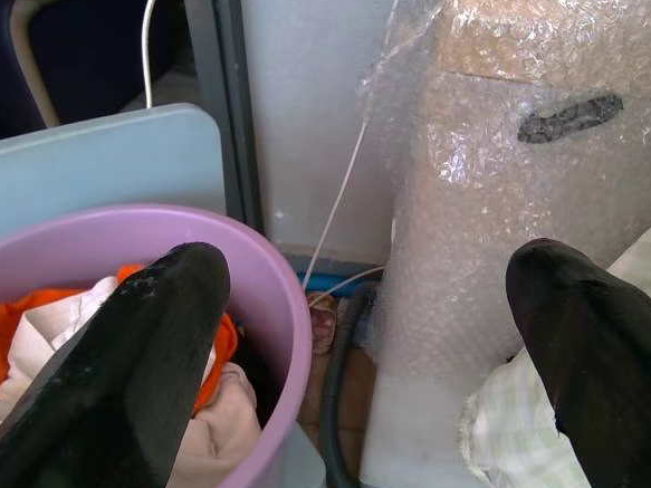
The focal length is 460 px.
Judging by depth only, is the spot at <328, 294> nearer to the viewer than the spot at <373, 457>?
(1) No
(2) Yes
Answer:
(1)
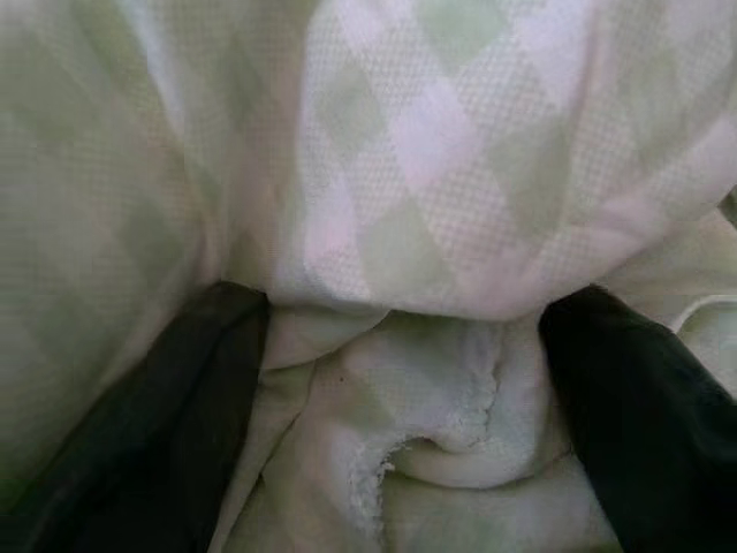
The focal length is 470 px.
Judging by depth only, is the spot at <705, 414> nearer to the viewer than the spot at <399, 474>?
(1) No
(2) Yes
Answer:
(2)
